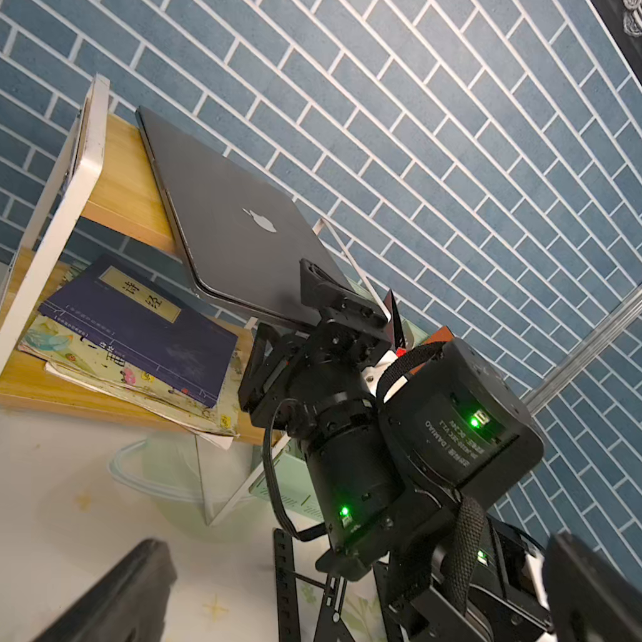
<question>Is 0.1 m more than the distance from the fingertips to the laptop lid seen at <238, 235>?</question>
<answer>nope</answer>
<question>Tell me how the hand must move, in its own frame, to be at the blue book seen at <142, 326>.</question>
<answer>left 0.231 m, then down 0.135 m, then forward 0.331 m</answer>
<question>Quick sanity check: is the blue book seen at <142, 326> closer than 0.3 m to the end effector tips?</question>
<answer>nope</answer>
